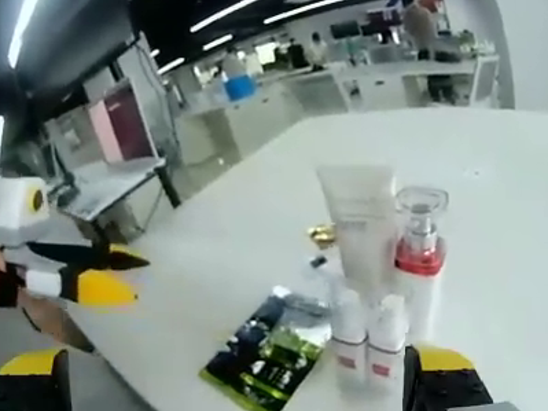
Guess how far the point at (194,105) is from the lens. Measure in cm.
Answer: 359.9
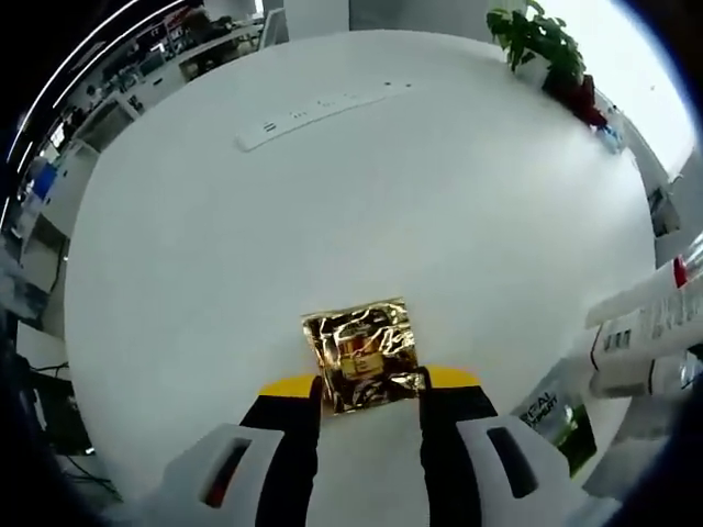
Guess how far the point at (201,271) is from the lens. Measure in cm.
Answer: 16.4
